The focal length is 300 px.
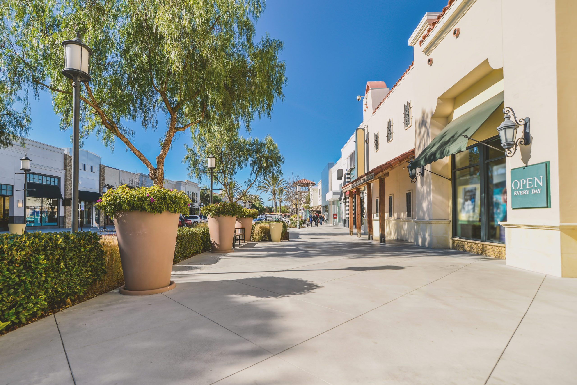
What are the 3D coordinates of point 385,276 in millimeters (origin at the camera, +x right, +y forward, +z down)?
(1943, 5992, 1680)

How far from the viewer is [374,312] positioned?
12.8 feet

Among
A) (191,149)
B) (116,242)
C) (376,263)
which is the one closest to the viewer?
(116,242)

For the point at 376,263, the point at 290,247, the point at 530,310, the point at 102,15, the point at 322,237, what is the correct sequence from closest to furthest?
the point at 530,310 < the point at 376,263 < the point at 102,15 < the point at 290,247 < the point at 322,237

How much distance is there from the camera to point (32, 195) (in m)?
26.2

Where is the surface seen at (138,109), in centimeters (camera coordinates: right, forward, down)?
(-533, 1067, -296)

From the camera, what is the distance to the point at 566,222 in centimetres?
566

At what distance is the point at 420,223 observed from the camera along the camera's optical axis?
11773 millimetres

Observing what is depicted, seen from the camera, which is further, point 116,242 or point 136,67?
point 136,67

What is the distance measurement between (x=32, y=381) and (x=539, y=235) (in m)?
8.06

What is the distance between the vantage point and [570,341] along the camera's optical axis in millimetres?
2986

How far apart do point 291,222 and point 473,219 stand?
2739cm

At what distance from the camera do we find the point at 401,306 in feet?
13.4

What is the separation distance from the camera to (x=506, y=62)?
6.96m

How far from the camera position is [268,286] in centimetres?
530

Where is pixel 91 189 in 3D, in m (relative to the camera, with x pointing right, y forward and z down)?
(-22.70, 34.62, -0.36)

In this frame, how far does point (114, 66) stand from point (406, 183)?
505 inches

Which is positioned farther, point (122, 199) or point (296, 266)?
point (296, 266)

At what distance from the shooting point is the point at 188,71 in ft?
31.0

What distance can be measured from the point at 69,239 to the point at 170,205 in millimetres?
1461

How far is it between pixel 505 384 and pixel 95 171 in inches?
1639

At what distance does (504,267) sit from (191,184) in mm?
64713

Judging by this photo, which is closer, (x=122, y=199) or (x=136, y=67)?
(x=122, y=199)
